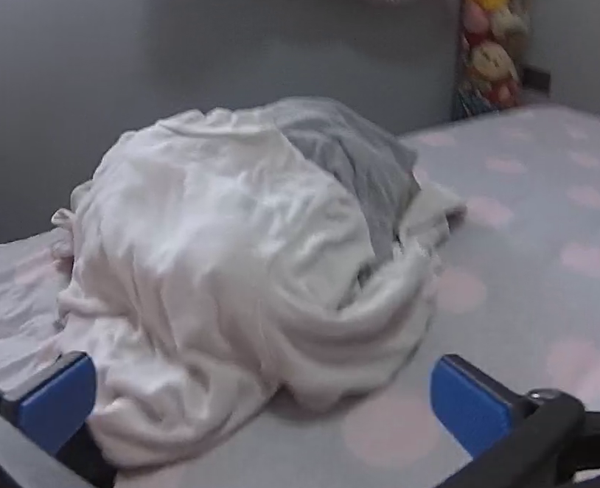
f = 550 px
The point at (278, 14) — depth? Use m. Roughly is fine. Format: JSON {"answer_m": 1.52}
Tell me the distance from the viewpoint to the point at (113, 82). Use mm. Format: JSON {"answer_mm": 1323}
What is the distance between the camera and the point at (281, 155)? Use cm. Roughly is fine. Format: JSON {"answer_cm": 46}
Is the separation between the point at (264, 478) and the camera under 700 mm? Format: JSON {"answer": true}
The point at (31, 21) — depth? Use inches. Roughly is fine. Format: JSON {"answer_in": 45}
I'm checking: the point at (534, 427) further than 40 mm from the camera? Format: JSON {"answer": true}
